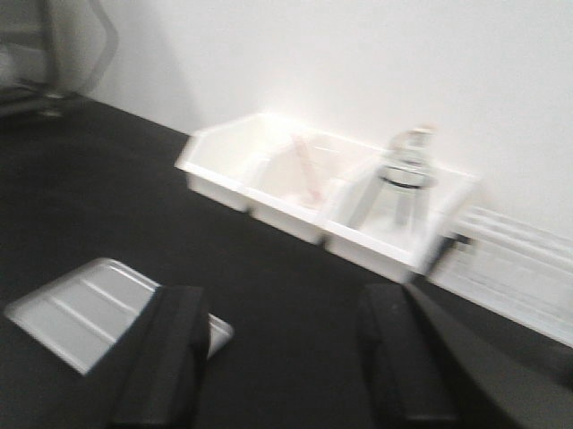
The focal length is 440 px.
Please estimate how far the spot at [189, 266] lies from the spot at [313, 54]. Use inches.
approx 18 in
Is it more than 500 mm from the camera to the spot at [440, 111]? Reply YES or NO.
YES
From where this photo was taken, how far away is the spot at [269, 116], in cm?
The spot at [269, 116] sits about 95 cm away.
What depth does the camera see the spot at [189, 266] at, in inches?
Around 27 in.
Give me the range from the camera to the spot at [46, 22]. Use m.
Close to 1.10 m.
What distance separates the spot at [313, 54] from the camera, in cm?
The spot at [313, 54] sits about 84 cm away.
